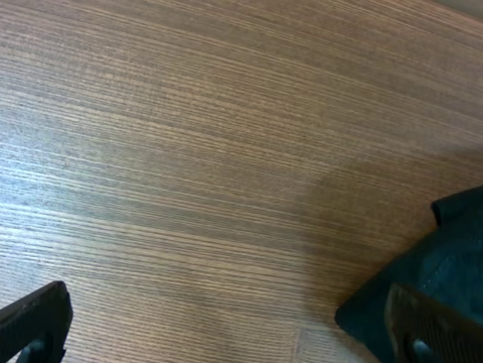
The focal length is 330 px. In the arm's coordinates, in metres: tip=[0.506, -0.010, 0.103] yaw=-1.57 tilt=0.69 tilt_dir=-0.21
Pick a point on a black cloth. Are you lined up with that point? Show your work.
Black cloth: at (479, 265)
Spot straight below the gripper: (197, 273)
Error right in the picture ≈ 0.186 m
Error up in the picture ≈ 0.007 m
Picture right, in the arm's axes = (cos(yaw), sin(yaw)) = (cos(-1.57), sin(-1.57)) = (0.001, -1.000)
Picture up, in the arm's axes = (-sin(yaw), cos(yaw)) = (1.000, 0.001)
Move = error right × picture right + error up × picture up = 0.186 × (0.001, -1.000) + 0.007 × (1.000, 0.001) = (0.007, -0.186) m
New position = tip + move = (0.506, -0.010) + (0.007, -0.186) = (0.513, -0.196) m
Length of the move = √(0.007² + (-0.186)²) = 0.186 m
Lined up (within 0.02 m)? 0.186 ≥ 0.02, so no
